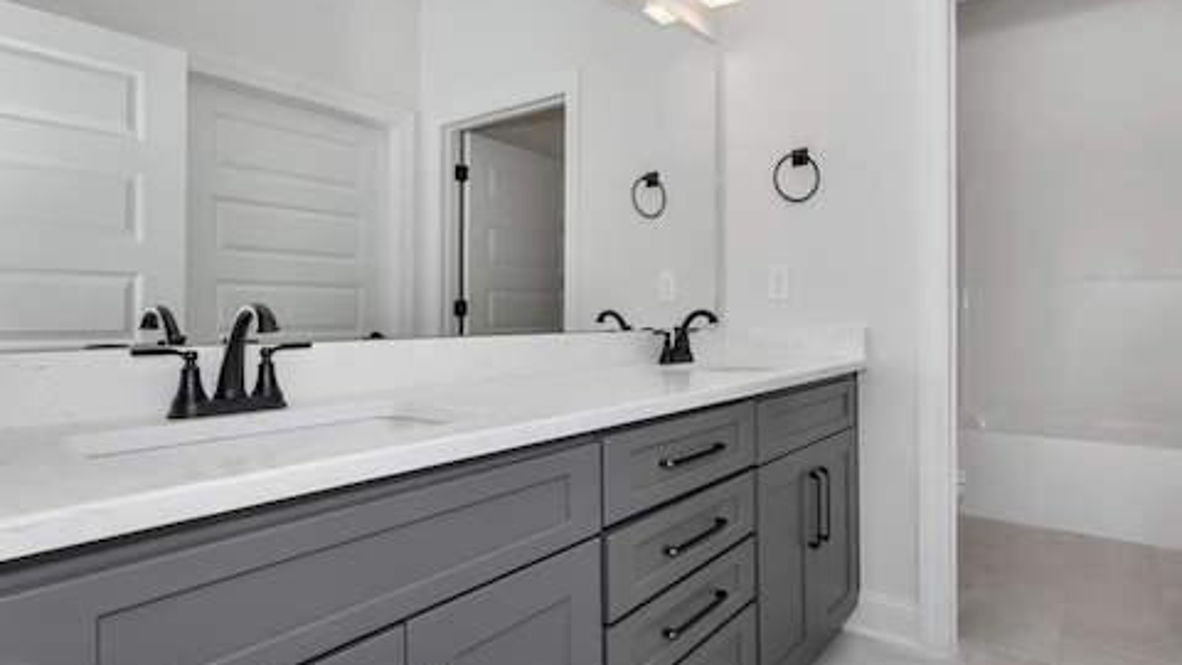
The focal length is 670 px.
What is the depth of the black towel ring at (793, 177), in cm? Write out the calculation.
Edges: (797, 147), (797, 205)
Real span ≈ 19.0 cm
Apparent span = 205 - 147 = 58 px
Depth = focal length * real span / apparent span = 670 * 19.0 / 58 = 219.5 cm
